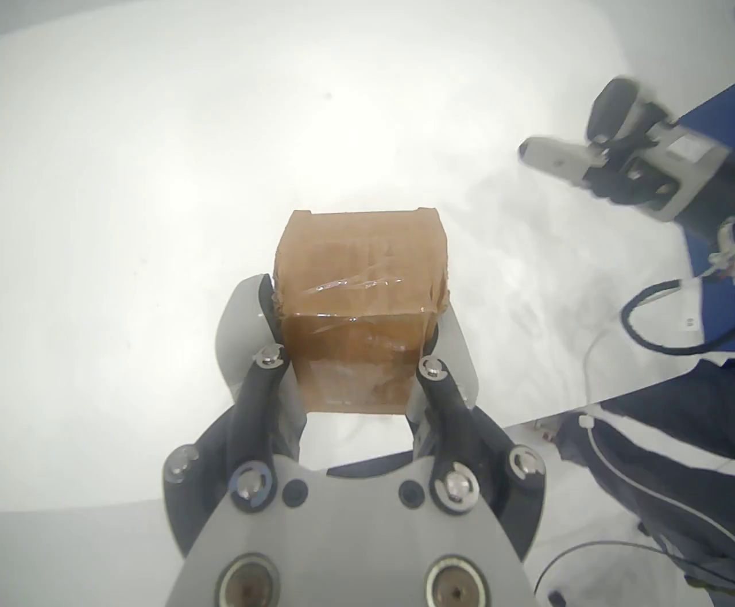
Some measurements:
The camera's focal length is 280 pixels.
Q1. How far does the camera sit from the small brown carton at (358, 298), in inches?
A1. Approx. 4.0 inches.

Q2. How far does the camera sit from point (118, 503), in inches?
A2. Approx. 10.1 inches.

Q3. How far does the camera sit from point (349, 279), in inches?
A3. Approx. 4.1 inches.

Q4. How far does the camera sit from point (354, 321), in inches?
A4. Approx. 3.9 inches.

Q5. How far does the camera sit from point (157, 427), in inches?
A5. Approx. 10.6 inches.

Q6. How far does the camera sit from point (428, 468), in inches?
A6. Approx. 2.6 inches.

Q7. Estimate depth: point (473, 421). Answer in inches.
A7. Approx. 3.1 inches.

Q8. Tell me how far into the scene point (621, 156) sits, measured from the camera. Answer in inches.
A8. Approx. 8.6 inches.

